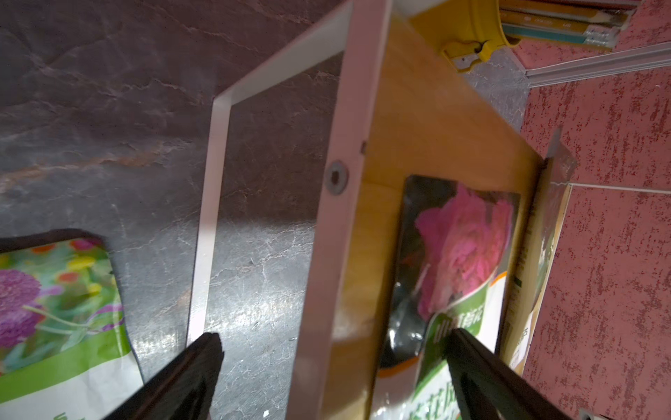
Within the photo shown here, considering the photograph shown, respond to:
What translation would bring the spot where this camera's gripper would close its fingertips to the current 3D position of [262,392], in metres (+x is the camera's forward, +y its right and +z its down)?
(0.150, -0.073, 0.129)

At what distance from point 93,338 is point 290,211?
0.154m

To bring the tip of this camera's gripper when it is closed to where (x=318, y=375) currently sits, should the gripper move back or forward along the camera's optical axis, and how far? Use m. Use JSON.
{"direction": "back", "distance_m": 0.039}

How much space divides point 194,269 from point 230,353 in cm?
8.7

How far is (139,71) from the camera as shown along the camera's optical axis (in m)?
0.144

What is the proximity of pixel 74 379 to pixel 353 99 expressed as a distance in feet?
0.726

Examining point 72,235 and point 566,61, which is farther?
point 566,61

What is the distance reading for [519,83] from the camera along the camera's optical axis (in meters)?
0.524

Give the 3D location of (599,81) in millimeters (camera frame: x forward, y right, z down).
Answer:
(529, 599, -268)

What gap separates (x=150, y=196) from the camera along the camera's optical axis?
158mm

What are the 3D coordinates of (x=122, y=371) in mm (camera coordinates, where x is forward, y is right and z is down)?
(160, -143, 104)

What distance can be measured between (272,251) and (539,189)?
20.5 cm

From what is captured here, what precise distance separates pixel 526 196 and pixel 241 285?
0.218 meters

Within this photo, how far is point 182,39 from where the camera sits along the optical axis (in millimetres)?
154

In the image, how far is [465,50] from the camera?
0.209 m

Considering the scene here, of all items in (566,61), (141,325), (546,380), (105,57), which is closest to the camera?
(105,57)

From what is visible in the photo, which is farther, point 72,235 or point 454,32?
point 454,32

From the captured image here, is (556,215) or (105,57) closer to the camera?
(105,57)

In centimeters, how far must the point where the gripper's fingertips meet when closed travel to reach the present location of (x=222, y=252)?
13.5

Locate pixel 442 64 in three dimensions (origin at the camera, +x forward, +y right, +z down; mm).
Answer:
(63, 29, -36)

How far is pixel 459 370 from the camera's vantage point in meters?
0.086

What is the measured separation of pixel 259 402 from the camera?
9.59 inches

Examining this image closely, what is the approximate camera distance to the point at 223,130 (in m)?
0.178

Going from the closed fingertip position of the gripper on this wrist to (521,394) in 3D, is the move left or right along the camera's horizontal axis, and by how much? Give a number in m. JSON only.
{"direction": "right", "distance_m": 0.050}

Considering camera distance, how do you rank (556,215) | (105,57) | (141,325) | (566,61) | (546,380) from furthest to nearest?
1. (546,380)
2. (566,61)
3. (556,215)
4. (141,325)
5. (105,57)

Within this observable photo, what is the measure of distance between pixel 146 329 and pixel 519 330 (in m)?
0.254

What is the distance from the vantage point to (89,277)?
14.0 centimetres
